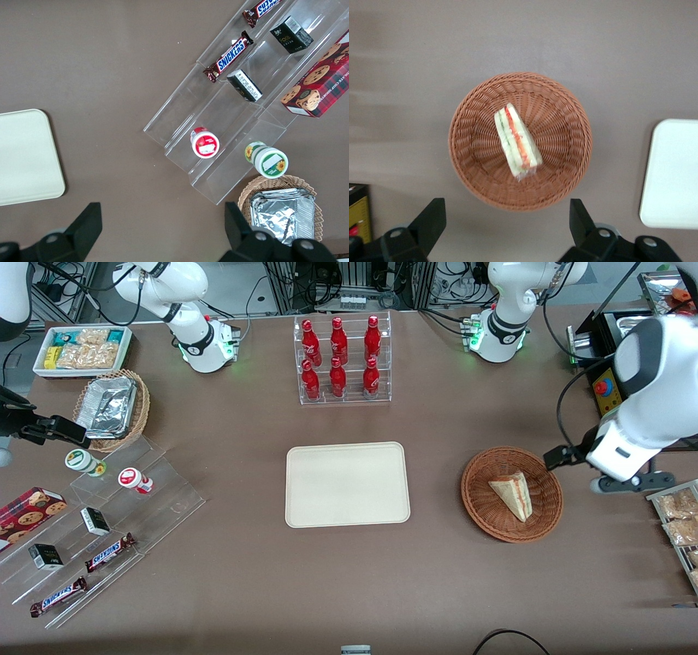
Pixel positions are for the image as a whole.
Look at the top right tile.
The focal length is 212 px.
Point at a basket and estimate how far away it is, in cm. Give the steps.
Location: (471, 164)
Edge pixels: (449, 142), (592, 142)
Apparent size = 592 - 449 = 143 px
Real size ≈ 29.1 cm
Depth = focal length · real size / apparent size = 212 · 29.1 / 143 = 43.1 cm
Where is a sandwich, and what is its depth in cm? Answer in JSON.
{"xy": [515, 143], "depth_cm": 38.6}
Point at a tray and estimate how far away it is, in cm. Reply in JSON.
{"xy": [670, 174], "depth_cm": 49.7}
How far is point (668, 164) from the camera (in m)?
0.492
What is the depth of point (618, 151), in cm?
49.0
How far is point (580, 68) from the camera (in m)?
0.454
